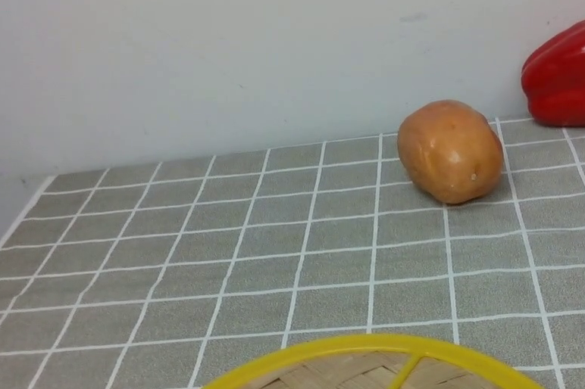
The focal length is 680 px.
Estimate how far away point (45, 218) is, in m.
0.53
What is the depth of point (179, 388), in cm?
35.7
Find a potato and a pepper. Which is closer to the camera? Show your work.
Potato: pixel (450, 146), depth ≈ 42.5 cm
Pepper: pixel (584, 70), depth ≈ 47.5 cm
Comparison: 42.5 < 47.5
Closer: potato
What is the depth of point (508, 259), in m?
0.40
